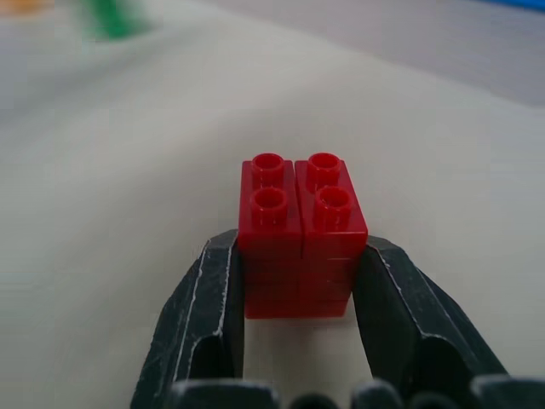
The point at column 325, row 320 sits 9.9 centimetres from the camera.
The range from the camera to the point at column 292, row 360 is 9.3 centimetres.
The camera sees the point at column 421, row 318 at a depth of 6.0 centimetres.
The estimated depth of the point at column 131, row 28 from the camera is 26.5 centimetres.
From the point at column 325, row 320 to the point at column 247, row 299 it is 2.5 centimetres.
From the look of it, the point at column 284, row 194 is 8.0 centimetres from the camera.
The distance between the lens and the point at column 274, row 278 is 8.6 centimetres.
